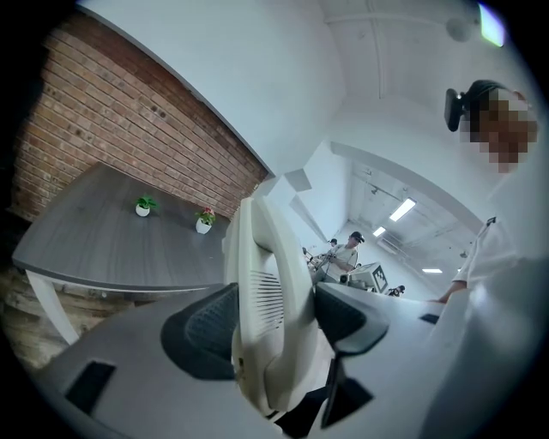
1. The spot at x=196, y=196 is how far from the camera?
I'd estimate 97.0 cm.
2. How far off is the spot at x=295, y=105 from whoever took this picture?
Roughly 95.0 cm from the viewpoint.
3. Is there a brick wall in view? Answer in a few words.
Yes, there is.
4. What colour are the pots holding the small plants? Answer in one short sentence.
The pots are white.
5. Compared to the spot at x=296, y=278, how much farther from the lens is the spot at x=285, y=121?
It's 88.7 cm deeper.
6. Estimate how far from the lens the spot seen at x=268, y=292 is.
Estimated at 10.9 cm.
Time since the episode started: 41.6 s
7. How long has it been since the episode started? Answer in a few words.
41.6 seconds
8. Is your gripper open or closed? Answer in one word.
Open
